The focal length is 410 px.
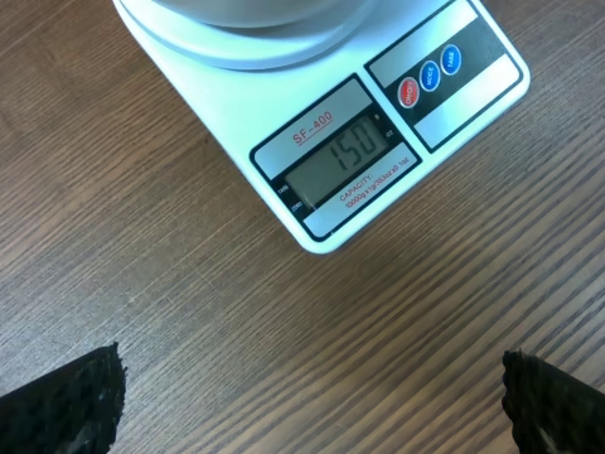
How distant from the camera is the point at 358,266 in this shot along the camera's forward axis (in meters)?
0.21

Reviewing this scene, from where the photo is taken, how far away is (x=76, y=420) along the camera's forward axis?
0.08 metres

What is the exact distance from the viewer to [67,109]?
22.4cm

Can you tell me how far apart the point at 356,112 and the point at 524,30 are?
120 millimetres

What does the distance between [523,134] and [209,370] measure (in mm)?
210

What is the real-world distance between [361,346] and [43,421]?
0.515 ft

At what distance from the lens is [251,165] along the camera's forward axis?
7.74 inches

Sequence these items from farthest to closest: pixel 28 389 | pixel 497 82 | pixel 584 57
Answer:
pixel 584 57 → pixel 497 82 → pixel 28 389

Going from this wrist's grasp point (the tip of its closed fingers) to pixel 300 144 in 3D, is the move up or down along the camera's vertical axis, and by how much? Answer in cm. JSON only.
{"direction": "up", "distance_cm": 7.4}

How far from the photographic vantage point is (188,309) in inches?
8.27

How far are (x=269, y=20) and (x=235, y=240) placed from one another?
0.10 metres

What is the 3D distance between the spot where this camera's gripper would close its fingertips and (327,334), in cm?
11.5

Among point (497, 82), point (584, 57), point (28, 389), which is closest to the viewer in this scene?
point (28, 389)

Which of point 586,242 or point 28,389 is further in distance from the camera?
point 586,242

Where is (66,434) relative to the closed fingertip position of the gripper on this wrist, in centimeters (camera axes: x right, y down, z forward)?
(-5.0, 0.6, -1.4)

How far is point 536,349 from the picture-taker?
20.7 cm

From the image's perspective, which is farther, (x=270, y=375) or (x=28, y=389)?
(x=270, y=375)

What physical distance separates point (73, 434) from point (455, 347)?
177 millimetres

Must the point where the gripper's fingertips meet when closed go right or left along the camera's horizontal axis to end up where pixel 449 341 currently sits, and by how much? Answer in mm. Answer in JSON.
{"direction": "right", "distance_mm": 72}

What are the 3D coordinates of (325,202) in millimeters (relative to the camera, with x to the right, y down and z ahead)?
(11, -12, 197)

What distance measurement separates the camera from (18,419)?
0.218 ft

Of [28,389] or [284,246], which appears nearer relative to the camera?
[28,389]

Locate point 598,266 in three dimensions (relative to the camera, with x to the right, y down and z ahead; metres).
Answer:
(0.160, 0.022, 0.211)

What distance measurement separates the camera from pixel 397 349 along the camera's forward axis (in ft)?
0.68

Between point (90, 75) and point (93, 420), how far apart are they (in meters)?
0.20

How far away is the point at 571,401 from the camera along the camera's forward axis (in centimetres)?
7.2

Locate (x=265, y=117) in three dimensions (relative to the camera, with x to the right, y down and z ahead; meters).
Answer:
(-0.018, -0.052, 0.198)
